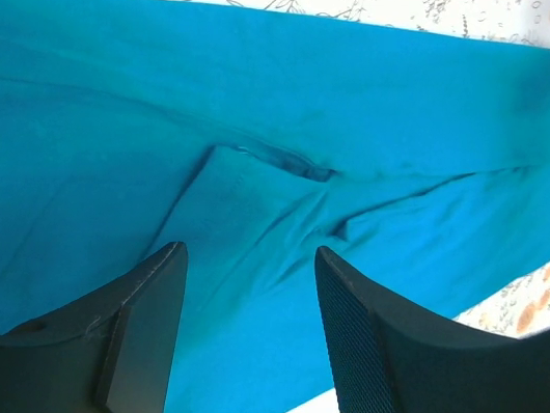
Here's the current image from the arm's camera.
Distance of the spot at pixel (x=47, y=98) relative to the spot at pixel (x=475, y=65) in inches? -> 10 inches
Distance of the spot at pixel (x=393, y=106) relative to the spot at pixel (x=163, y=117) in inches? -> 5 inches
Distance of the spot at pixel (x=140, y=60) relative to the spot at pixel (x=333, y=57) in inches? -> 4 inches
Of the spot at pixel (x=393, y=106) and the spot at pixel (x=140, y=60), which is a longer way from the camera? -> the spot at pixel (x=393, y=106)
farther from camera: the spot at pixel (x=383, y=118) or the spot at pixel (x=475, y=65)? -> the spot at pixel (x=475, y=65)
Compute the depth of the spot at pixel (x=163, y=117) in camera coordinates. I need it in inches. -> 6 inches
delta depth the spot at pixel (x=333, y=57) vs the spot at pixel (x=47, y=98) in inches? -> 3 inches
